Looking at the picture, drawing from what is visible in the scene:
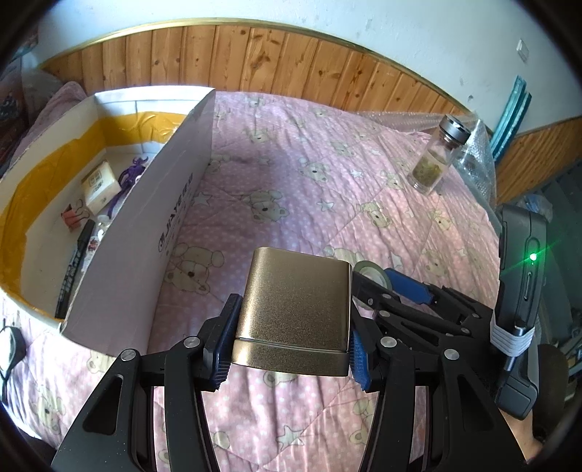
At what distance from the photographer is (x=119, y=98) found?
0.689 feet

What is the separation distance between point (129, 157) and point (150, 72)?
0.385 meters

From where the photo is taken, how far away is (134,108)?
0.762 feet

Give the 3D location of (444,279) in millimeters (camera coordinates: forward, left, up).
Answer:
(290, -248, -62)

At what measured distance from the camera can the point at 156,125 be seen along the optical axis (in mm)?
265

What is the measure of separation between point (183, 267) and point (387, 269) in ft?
0.683

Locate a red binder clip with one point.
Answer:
(74, 215)

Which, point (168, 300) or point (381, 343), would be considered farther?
point (168, 300)

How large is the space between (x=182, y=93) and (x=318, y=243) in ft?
0.905

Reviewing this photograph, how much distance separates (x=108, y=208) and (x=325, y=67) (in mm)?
616

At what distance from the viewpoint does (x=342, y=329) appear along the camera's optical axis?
0.088 metres

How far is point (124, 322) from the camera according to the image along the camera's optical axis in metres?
0.113

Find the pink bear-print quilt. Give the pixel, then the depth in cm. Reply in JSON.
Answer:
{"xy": [291, 189], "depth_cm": 32.3}

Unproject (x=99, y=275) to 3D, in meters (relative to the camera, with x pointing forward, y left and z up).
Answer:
(0.086, 0.099, -0.018)

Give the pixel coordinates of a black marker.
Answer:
[74,264]

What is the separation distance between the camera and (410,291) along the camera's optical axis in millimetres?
182

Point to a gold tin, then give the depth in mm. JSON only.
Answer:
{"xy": [297, 309], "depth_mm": 91}

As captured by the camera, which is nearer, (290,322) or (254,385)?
(290,322)

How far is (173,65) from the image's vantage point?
415mm

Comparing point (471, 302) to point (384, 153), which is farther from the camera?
point (384, 153)

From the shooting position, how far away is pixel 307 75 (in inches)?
19.90

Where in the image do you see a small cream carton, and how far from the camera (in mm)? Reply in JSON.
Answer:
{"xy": [99, 187], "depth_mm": 206}
